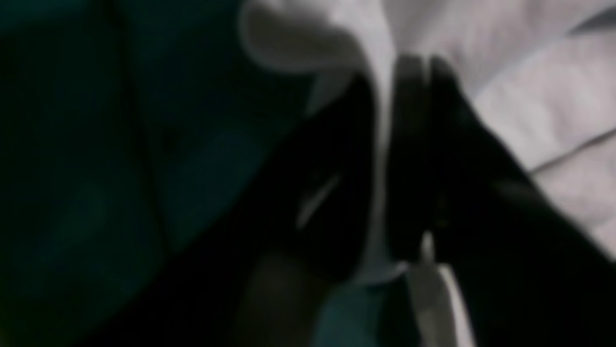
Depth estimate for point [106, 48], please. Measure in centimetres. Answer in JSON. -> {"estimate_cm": 11.0}
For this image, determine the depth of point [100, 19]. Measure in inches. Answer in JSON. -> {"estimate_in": 4.2}
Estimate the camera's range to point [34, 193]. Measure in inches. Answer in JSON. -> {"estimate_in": 4.7}
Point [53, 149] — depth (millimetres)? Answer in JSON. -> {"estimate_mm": 116}
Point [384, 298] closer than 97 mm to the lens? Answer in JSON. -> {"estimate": false}
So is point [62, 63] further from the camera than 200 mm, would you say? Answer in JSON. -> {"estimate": false}
